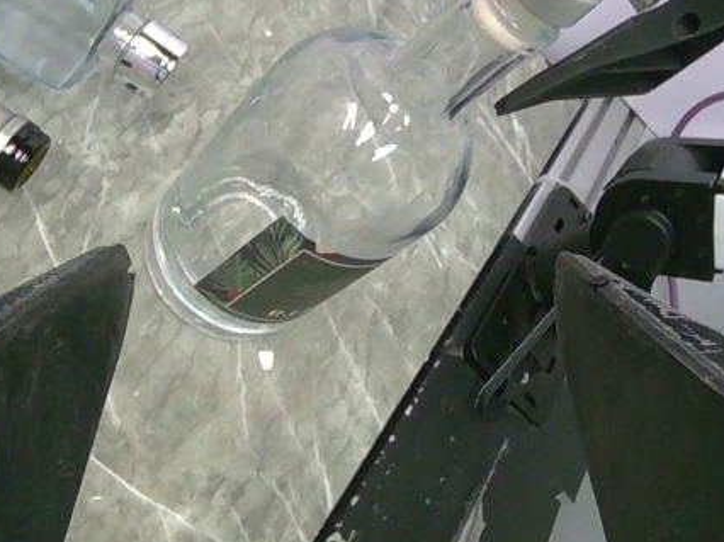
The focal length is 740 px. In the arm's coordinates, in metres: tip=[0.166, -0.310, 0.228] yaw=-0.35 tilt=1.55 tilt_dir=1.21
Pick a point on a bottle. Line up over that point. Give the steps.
Bottle: pixel (325, 177)
Where the gripper would land: (48, 493)
Gap right in the picture ≈ 0.037 m
Gap up in the picture ≈ 0.087 m
Picture right, in the arm's axes = (cos(yaw), sin(yaw)) = (cos(-0.35), sin(-0.35)) = (0.939, -0.343)
Picture up, in the arm's axes = (-sin(yaw), cos(yaw)) = (0.343, 0.939)
Move = gap right · picture right + gap up · picture up = 0.037 · (0.939, -0.343) + 0.087 · (0.343, 0.939) = (0.065, 0.069) m
New position = tip + move = (0.166, -0.310) + (0.065, 0.069) = (0.231, -0.241) m
Distance to move = √(0.065² + 0.069²) = 0.095 m
Lined up before the move (within 0.02 m)? 0.095 ≥ 0.02, so no
